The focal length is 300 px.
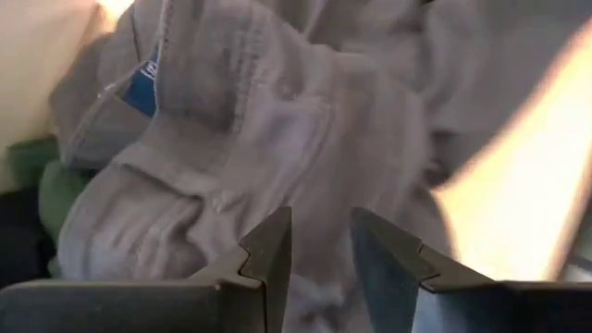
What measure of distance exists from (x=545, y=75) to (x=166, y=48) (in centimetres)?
30.4

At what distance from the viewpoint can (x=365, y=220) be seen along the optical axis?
0.298ft

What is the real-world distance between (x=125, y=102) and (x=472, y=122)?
25.9 cm

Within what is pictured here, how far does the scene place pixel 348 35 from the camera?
0.815ft

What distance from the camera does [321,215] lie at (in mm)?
161

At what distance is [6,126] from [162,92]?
0.14 metres

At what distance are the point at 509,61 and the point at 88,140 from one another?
32.6cm

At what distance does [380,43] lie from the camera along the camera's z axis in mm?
248

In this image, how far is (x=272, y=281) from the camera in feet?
0.21

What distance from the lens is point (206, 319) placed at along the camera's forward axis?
35 mm

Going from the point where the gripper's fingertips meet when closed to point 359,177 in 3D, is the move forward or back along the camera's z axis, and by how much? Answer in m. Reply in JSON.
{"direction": "forward", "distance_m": 0.066}

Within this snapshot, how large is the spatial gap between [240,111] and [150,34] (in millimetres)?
113

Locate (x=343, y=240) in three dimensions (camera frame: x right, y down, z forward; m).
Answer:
(0.025, 0.040, 0.169)

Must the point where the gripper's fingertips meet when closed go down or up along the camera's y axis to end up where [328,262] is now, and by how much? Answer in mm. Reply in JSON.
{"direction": "down", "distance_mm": 32}

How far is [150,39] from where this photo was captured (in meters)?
0.22

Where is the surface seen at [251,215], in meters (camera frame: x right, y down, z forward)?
(-0.024, 0.024, 0.152)

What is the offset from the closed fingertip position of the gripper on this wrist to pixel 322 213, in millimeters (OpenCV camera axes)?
(3, 4, 51)

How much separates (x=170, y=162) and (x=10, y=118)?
143 mm

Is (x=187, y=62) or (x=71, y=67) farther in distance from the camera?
(x=71, y=67)

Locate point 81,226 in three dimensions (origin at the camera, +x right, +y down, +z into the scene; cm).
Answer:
(-11.3, 2.9, 15.4)

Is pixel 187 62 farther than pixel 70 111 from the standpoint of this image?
No

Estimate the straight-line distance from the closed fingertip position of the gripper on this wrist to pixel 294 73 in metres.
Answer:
0.09

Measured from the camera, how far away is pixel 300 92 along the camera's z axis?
6.40 inches

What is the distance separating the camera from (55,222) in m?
0.20

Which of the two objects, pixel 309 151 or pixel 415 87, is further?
pixel 415 87
